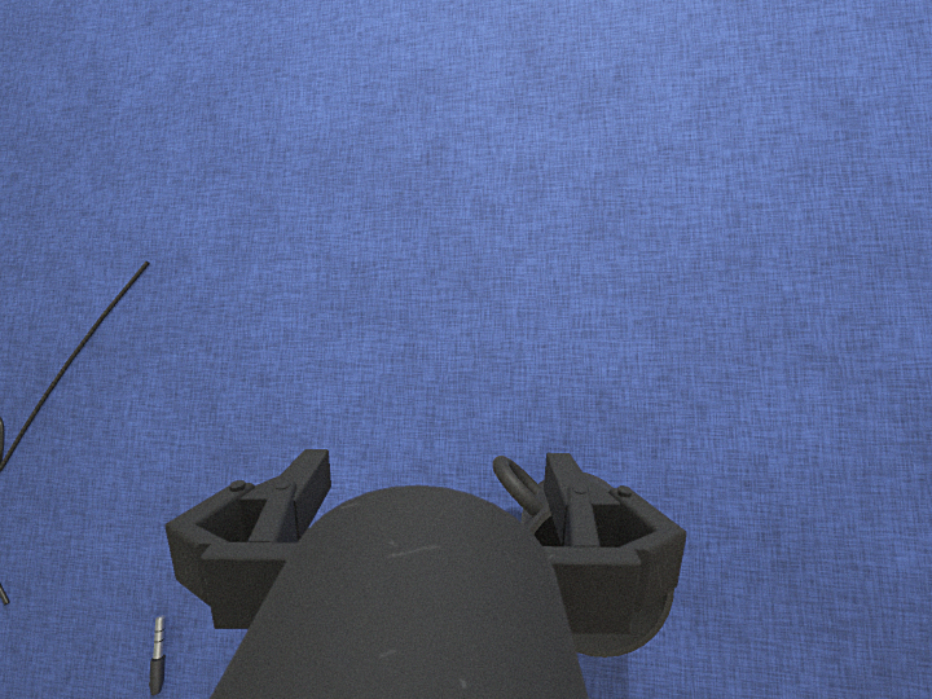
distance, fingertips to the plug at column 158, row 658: 33 centimeters
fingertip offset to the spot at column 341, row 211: left 10 centimeters, then up 12 centimeters, then forward 22 centimeters
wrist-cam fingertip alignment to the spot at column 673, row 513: right 16 centimeters, then down 9 centimeters
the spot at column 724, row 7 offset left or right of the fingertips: right 22 centimeters
